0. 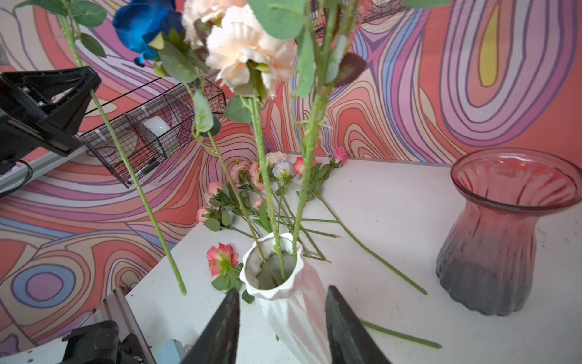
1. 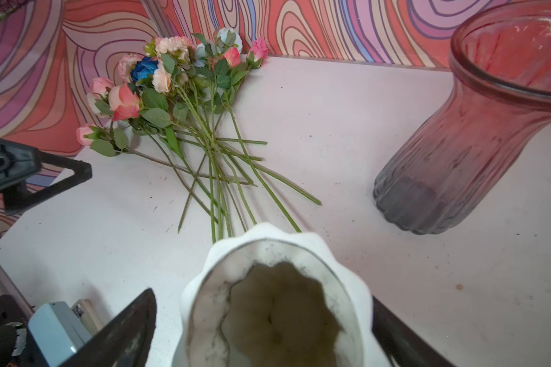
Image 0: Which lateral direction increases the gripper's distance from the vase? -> left
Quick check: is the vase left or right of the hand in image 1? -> right
